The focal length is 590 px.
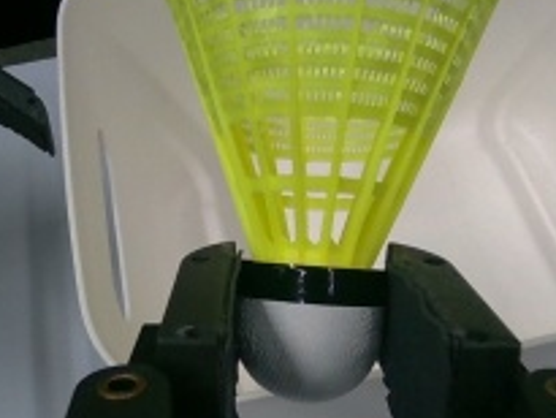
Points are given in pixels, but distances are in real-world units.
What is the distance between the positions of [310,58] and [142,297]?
180 mm

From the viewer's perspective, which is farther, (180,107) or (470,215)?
(470,215)

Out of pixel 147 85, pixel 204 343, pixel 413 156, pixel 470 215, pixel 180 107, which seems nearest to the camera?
pixel 204 343

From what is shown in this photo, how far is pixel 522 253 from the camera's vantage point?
0.326 meters

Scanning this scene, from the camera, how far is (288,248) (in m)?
0.093

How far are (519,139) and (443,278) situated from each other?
0.302 meters

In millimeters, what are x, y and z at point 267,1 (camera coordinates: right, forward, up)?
(-2, 84, 29)

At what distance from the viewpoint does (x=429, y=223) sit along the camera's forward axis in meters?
0.336

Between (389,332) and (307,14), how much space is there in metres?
0.049

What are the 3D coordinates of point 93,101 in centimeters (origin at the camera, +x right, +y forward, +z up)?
(-7.3, 23.4, 4.2)

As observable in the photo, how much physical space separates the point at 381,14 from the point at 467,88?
29.1 cm

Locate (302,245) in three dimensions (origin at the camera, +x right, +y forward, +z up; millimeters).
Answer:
(4, 93, -6)

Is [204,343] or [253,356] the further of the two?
[253,356]

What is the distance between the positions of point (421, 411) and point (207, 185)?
272 mm

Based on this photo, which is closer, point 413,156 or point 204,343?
point 204,343

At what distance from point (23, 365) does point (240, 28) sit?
10.50 inches

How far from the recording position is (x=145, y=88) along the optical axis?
0.279m

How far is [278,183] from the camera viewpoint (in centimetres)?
9.1

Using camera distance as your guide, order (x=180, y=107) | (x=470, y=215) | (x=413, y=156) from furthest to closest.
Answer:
(x=470, y=215) → (x=180, y=107) → (x=413, y=156)

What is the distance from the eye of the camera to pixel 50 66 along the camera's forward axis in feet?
1.302

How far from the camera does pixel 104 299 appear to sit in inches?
6.69

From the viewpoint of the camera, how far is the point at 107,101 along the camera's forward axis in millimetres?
250

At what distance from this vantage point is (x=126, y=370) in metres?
0.068
